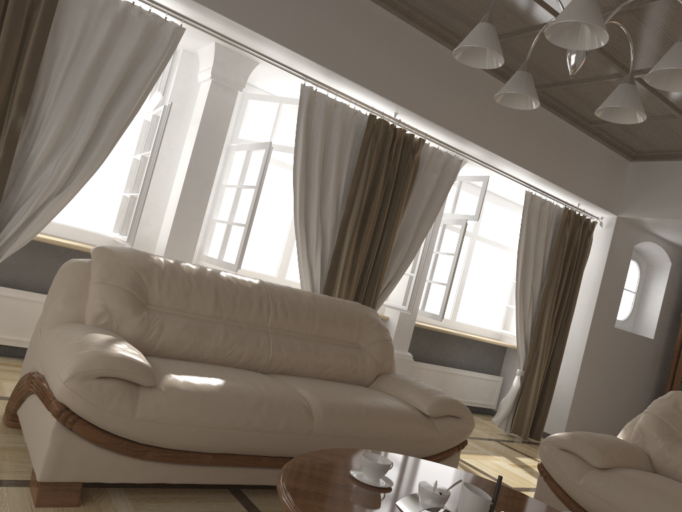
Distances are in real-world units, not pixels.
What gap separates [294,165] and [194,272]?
4.21ft

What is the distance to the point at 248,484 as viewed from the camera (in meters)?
2.48

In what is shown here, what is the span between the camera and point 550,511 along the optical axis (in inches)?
84.5

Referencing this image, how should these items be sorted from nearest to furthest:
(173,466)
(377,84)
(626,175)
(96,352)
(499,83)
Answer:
(96,352)
(173,466)
(377,84)
(499,83)
(626,175)

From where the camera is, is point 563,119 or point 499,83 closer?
point 499,83

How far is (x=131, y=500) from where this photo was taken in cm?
224

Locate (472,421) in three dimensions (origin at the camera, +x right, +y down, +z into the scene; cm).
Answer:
(70, 89, 316)

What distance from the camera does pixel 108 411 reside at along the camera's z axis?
2.07 metres

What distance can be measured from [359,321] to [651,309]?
4.50 metres

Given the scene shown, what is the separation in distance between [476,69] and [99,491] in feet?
12.5

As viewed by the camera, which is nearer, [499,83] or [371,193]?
[371,193]

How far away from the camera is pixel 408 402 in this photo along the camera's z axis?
315 cm

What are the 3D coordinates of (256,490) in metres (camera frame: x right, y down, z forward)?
(-0.38, 1.05, 2.66)

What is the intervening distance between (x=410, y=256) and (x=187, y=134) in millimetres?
1886

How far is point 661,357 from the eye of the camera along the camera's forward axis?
6572 mm

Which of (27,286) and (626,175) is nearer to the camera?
(27,286)

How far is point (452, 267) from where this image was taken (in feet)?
16.8

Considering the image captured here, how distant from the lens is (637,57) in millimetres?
3844

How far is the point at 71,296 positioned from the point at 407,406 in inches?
67.1

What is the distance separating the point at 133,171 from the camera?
4.14 m

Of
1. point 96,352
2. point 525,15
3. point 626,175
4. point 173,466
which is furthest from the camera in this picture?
point 626,175

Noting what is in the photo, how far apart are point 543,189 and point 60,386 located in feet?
15.1

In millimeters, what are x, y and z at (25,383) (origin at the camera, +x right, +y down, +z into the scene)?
(-1291, 522, 2419)
